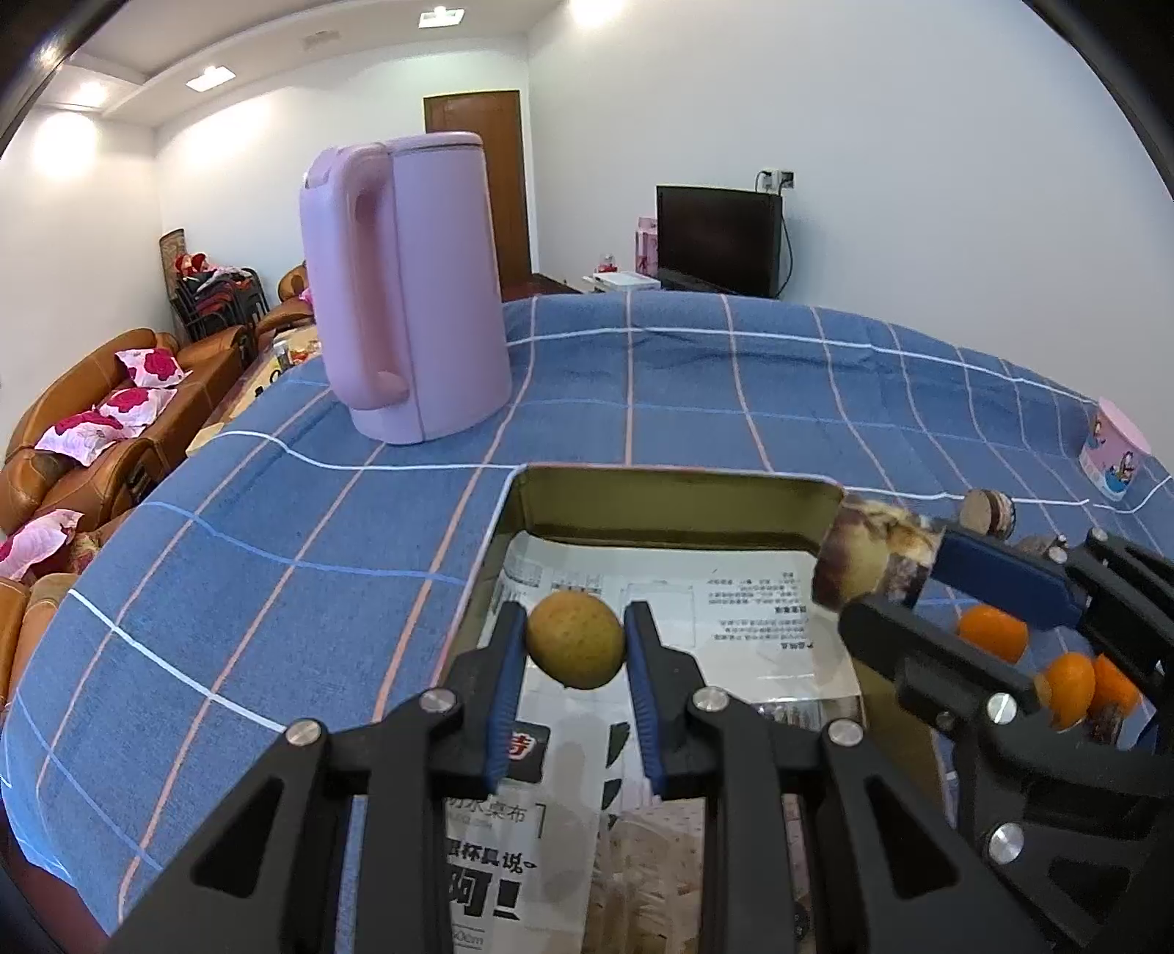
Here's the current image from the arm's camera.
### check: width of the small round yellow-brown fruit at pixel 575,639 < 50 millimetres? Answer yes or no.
Yes

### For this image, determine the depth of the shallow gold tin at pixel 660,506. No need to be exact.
Approximately 20 centimetres

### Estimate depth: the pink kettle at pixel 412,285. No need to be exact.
Approximately 24 centimetres

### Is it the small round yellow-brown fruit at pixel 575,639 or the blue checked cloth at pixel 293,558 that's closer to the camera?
The small round yellow-brown fruit

